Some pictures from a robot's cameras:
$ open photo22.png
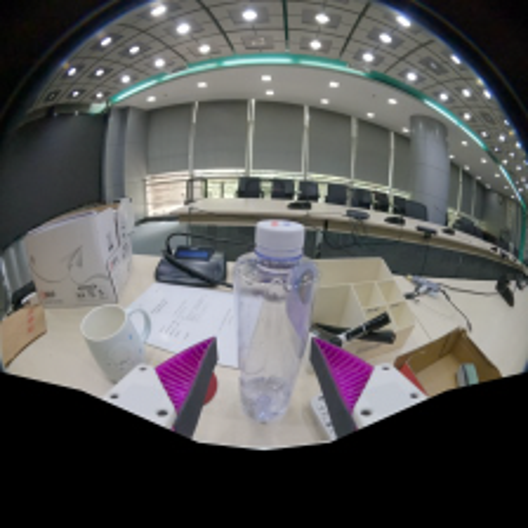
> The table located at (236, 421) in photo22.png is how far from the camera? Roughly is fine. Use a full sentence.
Looking through the camera, the table located at (236, 421) in photo22.png is about 0.2 m away.
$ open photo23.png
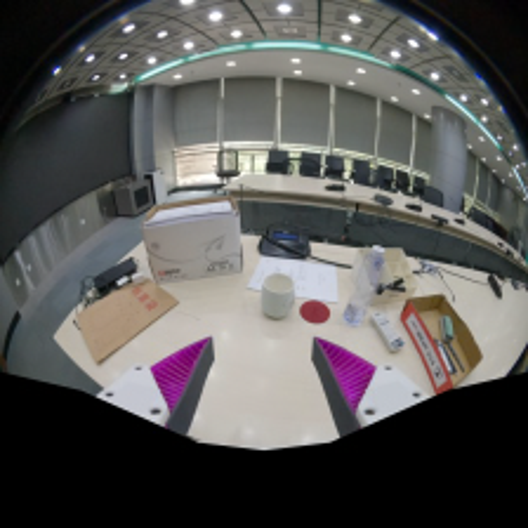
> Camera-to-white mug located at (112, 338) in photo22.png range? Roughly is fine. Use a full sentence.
The distance between the lens and the white mug located at (112, 338) in photo22.png is 0.2 m.
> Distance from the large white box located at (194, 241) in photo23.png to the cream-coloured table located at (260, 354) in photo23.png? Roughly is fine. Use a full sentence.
The cream-coloured table located at (260, 354) in photo23.png and the large white box located at (194, 241) in photo23.png are 0.4 m apart.
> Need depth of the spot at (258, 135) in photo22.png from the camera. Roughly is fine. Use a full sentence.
The distance between the lens and the spot at (258, 135) in photo22.png is 4.2 m.
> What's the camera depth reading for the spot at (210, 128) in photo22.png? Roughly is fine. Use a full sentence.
In camera coordinates, the spot at (210, 128) in photo22.png has a depth of 4.0 m.
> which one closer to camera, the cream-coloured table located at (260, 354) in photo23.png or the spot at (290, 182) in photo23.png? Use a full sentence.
Of the two, the cream-coloured table located at (260, 354) in photo23.png and the spot at (290, 182) in photo23.png, the one nearest the camera is the cream-coloured table located at (260, 354) in photo23.png.
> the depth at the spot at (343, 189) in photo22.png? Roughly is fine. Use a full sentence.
From the lens, the spot at (343, 189) in photo22.png is about 4.4 m away.
